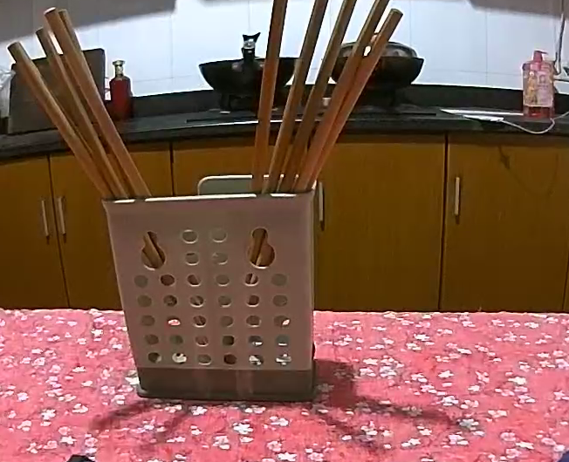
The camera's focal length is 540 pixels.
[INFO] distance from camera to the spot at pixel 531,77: 180 centimeters.
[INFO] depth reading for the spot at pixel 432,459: 28 centimeters.
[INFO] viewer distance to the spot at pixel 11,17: 192 centimeters.
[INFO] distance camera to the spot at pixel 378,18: 26 centimeters.
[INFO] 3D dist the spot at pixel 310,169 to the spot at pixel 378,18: 9 centimeters.
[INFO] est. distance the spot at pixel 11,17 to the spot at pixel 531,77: 206 centimeters.
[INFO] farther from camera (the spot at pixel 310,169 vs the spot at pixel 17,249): The spot at pixel 17,249.
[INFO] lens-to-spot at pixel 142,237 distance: 33 centimeters.
